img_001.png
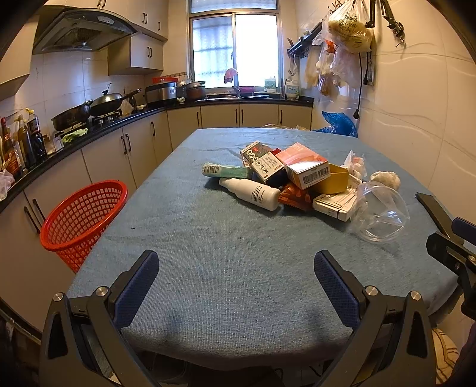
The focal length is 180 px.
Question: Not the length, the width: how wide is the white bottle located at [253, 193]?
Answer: 1.2 in.

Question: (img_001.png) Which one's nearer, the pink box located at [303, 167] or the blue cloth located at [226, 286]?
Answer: The blue cloth.

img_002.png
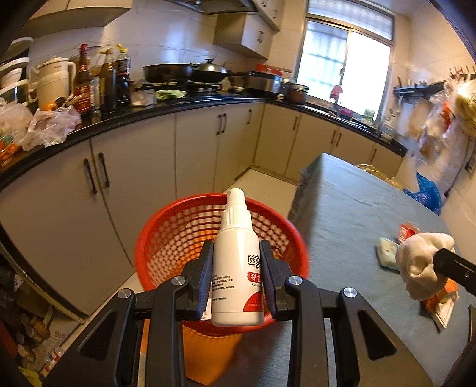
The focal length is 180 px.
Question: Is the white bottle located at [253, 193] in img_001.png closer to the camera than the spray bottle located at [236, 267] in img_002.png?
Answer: Nope.

